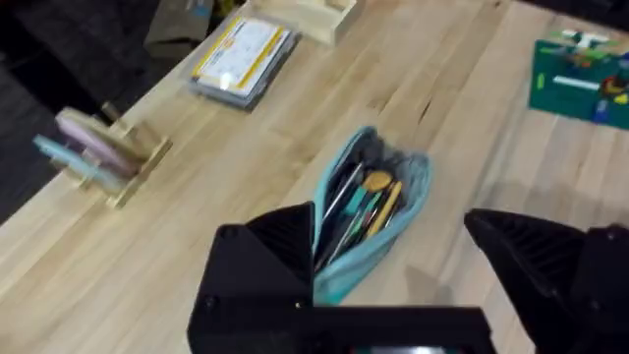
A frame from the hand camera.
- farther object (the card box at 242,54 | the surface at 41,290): The card box at 242,54.
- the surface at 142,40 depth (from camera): 198.7 cm.
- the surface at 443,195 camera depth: 49.6 cm.
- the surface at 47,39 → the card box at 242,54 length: 205.4 cm.
